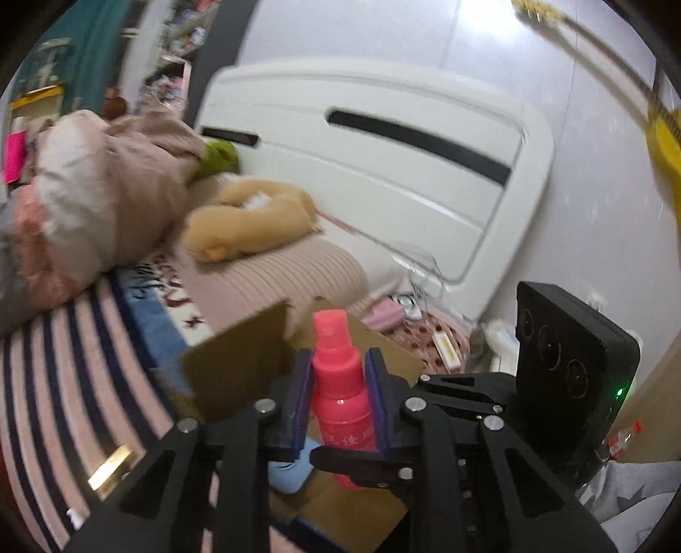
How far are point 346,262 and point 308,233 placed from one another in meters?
0.145

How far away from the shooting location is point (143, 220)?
43.7 centimetres

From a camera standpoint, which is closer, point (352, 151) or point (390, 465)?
point (390, 465)

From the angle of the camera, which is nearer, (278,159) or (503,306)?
(503,306)

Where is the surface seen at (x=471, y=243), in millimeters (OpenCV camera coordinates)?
(309, -104, 552)

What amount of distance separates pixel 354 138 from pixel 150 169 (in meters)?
0.528

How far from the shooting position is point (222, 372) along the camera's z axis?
238mm

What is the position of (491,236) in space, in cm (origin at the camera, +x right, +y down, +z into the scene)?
(34.9, -11.9, 52.0)

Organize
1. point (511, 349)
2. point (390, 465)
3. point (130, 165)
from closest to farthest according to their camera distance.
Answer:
1. point (390, 465)
2. point (130, 165)
3. point (511, 349)

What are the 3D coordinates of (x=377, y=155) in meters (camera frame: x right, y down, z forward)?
(0.100, -0.348, 0.619)

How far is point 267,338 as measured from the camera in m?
0.273

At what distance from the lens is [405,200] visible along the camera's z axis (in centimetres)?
61.4

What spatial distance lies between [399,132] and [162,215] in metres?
0.608

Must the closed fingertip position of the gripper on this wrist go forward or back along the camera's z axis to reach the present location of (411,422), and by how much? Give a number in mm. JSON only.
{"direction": "back", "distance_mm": 57}

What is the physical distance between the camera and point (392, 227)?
65.1cm

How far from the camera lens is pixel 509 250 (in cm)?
50.4

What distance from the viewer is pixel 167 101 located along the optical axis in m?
1.197

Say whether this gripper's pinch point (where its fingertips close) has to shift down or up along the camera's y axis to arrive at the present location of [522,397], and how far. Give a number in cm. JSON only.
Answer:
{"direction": "down", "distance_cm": 3.0}

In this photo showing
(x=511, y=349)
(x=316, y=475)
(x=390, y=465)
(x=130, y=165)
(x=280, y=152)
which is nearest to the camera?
(x=390, y=465)

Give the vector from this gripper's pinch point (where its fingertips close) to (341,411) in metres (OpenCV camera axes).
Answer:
(0.001, 0.022, -0.020)

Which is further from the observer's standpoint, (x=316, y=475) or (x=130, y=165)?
(x=130, y=165)

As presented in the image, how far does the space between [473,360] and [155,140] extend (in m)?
1.049

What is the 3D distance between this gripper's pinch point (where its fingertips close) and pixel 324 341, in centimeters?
2.5

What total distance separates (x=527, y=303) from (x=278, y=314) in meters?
0.225

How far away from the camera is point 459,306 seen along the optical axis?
0.602 metres

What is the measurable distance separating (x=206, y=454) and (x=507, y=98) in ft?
2.443

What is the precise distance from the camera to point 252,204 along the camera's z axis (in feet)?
1.903
